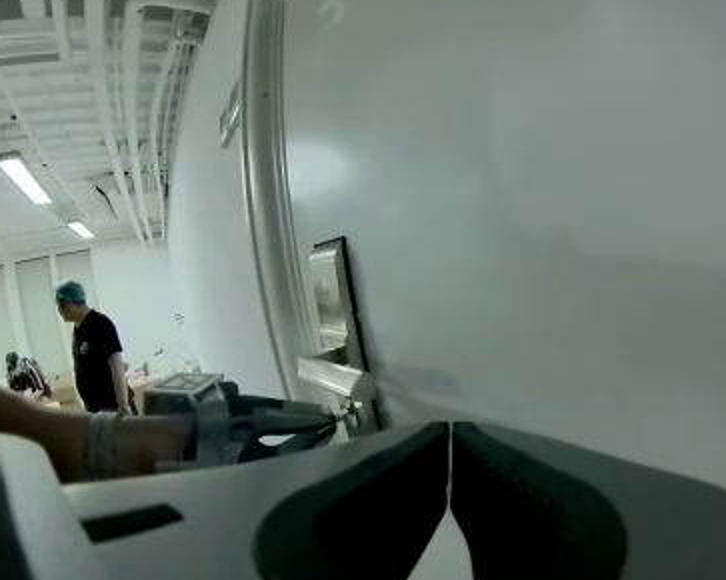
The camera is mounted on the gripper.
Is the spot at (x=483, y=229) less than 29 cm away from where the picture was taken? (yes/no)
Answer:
Yes.
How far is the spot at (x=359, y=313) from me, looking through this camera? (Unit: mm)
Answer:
326 mm.
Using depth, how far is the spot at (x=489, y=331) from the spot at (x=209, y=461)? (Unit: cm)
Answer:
28 cm.
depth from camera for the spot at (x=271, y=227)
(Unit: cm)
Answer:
46 cm.
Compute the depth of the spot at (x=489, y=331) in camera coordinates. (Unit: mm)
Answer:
190 mm.
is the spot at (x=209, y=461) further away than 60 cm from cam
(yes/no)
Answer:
No.
